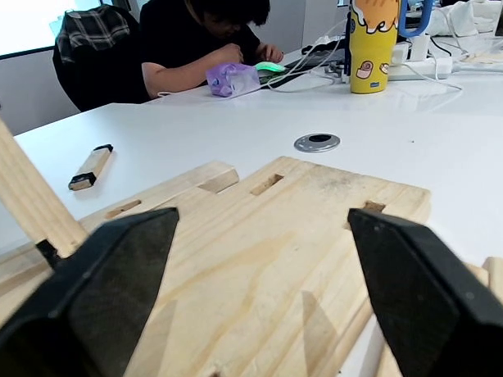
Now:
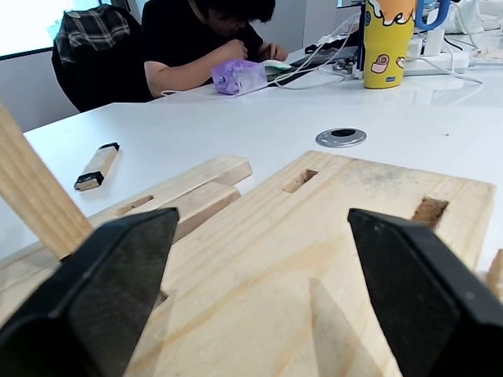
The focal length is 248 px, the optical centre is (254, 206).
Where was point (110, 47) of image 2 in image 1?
[110, 47]
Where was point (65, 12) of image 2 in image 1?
[66, 13]
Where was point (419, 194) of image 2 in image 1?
[363, 198]
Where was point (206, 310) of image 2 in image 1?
[167, 294]
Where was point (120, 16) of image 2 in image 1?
[120, 17]
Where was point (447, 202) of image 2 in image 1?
[384, 206]
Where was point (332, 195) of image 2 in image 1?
[290, 198]
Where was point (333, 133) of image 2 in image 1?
[310, 139]
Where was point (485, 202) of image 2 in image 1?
[417, 206]
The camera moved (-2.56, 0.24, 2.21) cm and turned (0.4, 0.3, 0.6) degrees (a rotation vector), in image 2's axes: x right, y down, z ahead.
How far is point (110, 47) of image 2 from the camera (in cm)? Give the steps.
Same point in image 1: (110, 47)
Lens distortion: small
Without the rotation = (110, 47) rotated by (-0.4, -0.3, -0.6) degrees = (107, 50)
Disparity in x = 107 - 110 = -3 px, too small to triangulate
Depth ≈ 95.4 cm
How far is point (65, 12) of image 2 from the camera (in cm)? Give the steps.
Same point in image 1: (66, 13)
Lens distortion: small
Without the rotation = (66, 13) rotated by (-0.4, -0.3, -0.6) degrees = (63, 17)
Disparity in y = 17 - 12 = 5 px, too small to triangulate
Depth ≈ 89.0 cm
